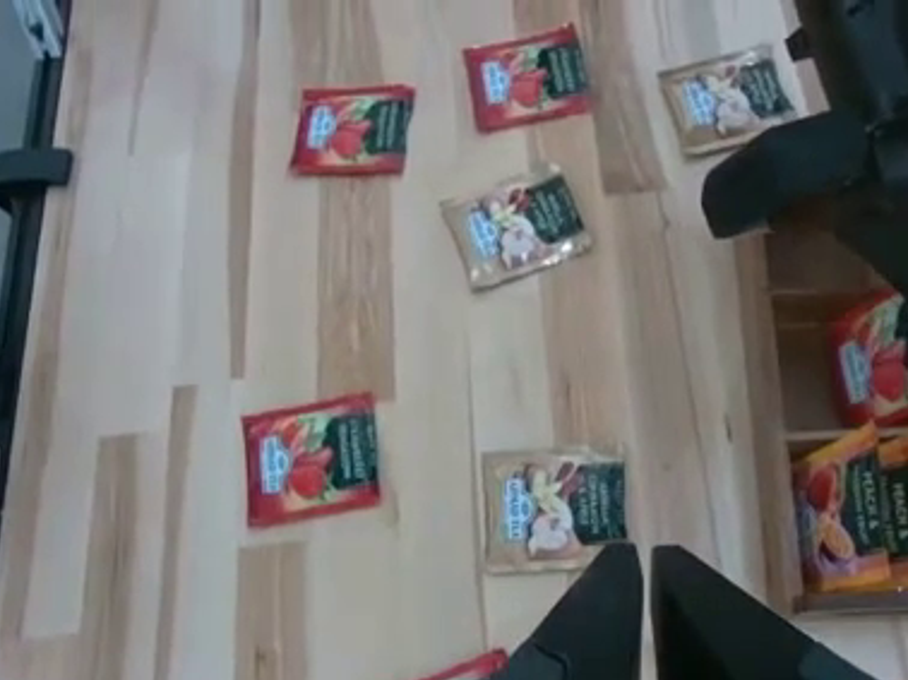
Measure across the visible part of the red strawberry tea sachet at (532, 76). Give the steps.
True size ≈ 7.4 cm
Edge pixels: (471, 90), (584, 66)
Apparent size = √((584 - 471)² + (90 - 66)²) = 116 px
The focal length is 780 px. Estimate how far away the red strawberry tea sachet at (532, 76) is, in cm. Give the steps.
Depth = focal length × true size / apparent size = 780 × 7.4 / 116 = 49.8 cm
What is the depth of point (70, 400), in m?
0.460
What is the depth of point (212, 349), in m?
0.463
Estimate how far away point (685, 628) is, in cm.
8.4
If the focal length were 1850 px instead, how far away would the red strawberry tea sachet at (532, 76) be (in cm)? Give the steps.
Depth = focal length × true size / apparent size = 1850 × 7.4 / 116 = 118.0 cm
